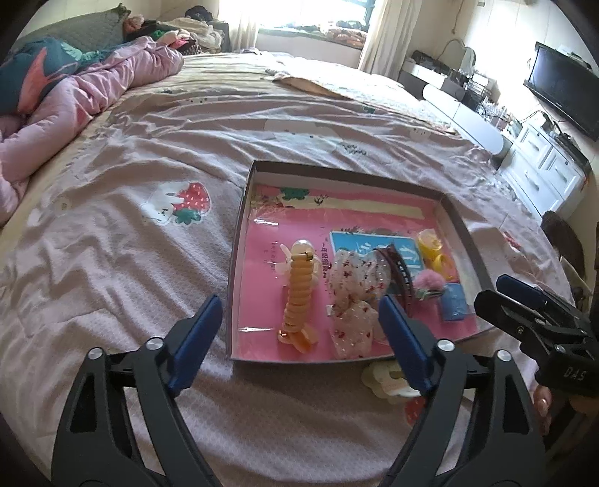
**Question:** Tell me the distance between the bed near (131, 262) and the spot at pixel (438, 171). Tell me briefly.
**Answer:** I get 0.578 m.

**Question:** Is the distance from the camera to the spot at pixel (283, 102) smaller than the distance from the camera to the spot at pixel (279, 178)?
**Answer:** no

